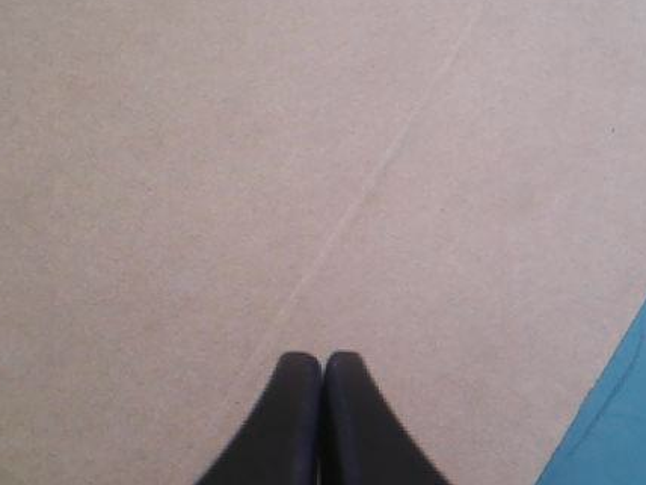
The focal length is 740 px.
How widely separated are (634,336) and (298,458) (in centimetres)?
19.8

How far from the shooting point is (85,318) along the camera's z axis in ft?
0.854

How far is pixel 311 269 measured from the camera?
0.850ft

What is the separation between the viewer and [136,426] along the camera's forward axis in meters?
0.254

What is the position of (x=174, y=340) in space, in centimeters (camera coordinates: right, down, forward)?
(-5.1, 3.4, 25.7)

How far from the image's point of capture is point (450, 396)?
0.251 m

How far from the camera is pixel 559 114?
263 mm

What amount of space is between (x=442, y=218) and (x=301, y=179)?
5.2 centimetres

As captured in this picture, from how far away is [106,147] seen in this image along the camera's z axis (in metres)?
0.270

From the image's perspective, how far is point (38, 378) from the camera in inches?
10.16

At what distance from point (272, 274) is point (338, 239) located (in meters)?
0.026

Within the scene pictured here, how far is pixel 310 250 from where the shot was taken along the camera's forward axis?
0.853ft

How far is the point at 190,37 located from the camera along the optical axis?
0.898 ft

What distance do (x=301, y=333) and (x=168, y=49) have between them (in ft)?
0.379

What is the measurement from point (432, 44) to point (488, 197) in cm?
5.9

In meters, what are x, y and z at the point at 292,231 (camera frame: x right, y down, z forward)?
(-0.011, -0.004, 0.261)

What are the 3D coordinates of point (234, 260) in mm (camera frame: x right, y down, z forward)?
(-31, 6, 261)
